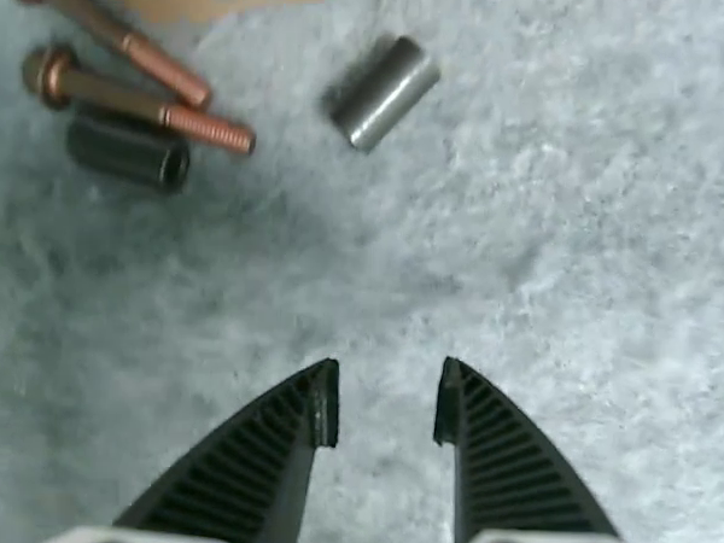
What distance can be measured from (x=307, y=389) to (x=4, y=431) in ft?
0.491

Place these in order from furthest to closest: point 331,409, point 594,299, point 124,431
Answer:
point 124,431, point 594,299, point 331,409

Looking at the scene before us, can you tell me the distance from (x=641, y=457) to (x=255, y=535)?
0.483 ft

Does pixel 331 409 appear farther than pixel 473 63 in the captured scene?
No

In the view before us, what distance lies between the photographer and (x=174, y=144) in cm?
17.5

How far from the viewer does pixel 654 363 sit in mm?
173

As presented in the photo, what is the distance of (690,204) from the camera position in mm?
169

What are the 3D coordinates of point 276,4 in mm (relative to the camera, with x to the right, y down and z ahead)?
(-28, -87, 179)

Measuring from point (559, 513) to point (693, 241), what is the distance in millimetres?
125

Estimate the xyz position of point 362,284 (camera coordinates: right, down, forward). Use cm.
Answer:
(0.0, 0.4, 18.2)

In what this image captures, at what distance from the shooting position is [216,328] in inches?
7.44

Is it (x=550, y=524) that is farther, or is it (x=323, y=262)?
(x=323, y=262)

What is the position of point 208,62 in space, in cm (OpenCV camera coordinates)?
(-5.1, -6.9, 18.3)

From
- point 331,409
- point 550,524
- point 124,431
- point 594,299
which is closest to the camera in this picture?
point 550,524

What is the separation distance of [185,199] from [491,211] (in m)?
0.103

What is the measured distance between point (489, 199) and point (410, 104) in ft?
0.130

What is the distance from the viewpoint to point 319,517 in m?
0.192

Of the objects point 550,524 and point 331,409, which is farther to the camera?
point 331,409

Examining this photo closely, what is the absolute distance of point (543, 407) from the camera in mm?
179

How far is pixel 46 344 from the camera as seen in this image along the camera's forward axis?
0.197m

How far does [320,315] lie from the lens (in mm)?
185

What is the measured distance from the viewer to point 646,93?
16.9 cm

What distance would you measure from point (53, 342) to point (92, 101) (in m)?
0.085
